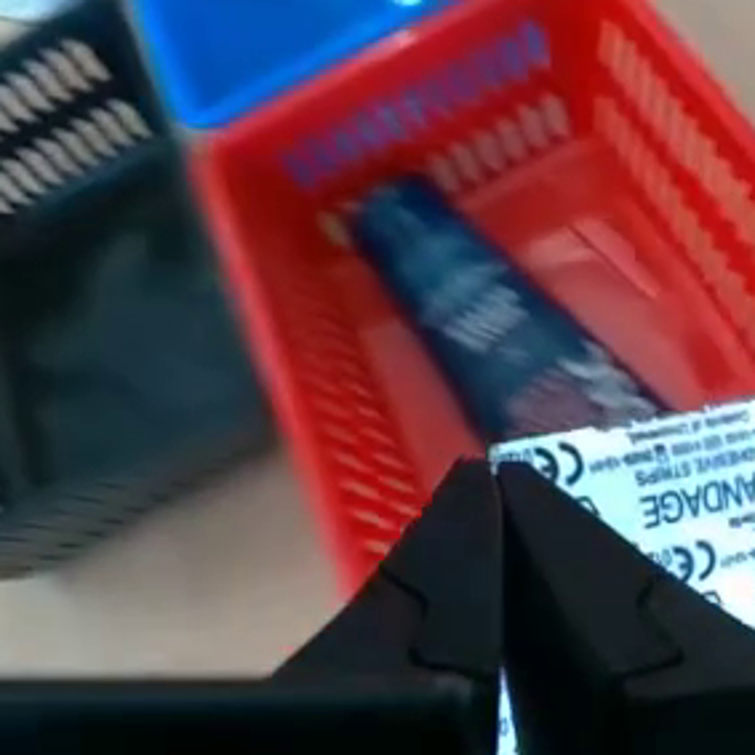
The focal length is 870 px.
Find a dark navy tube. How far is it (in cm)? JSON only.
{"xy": [537, 380], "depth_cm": 20.7}
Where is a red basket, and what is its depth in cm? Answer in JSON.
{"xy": [542, 100], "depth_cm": 24.0}
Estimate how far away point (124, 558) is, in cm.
23.8
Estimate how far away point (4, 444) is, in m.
0.26
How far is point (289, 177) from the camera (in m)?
0.23
